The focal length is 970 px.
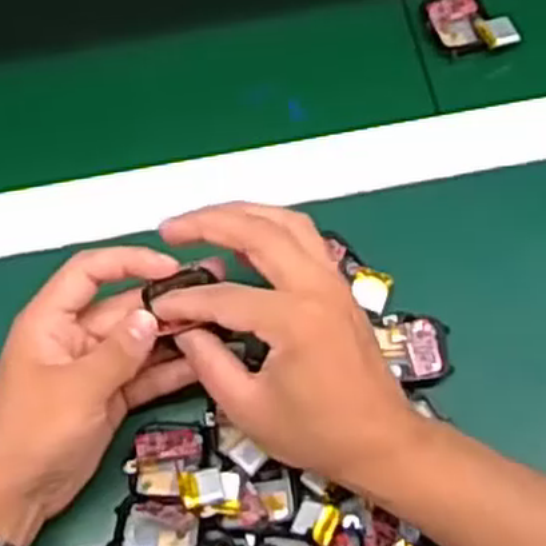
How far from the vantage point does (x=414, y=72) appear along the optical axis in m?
0.59

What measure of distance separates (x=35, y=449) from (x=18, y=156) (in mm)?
244

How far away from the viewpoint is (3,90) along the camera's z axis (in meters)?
0.60

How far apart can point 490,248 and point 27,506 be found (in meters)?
0.28

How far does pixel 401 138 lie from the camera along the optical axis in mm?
583

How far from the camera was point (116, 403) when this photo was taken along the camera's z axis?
1.589 feet

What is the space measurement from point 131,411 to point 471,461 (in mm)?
176

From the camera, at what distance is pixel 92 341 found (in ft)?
1.54

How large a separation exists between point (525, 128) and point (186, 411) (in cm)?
25.5

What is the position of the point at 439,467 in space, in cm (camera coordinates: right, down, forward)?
(7.3, 8.5, 42.0)

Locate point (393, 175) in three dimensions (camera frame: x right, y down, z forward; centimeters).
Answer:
(6.9, -5.5, 56.0)

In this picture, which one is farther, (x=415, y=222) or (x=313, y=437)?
(x=415, y=222)

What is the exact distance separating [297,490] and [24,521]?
5.17 inches

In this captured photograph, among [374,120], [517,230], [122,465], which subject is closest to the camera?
[122,465]

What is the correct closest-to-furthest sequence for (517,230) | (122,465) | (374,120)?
1. (122,465)
2. (517,230)
3. (374,120)

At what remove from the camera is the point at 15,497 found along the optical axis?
0.43 m

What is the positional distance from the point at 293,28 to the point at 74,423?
1.016 feet

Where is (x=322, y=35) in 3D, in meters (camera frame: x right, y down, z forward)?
(0.031, -0.148, 0.617)

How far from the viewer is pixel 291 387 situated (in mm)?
418

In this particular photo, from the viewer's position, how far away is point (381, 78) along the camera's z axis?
1.968 feet

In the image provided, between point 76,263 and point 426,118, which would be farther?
point 426,118

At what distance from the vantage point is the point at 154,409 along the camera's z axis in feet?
1.63

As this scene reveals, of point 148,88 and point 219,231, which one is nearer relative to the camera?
point 219,231
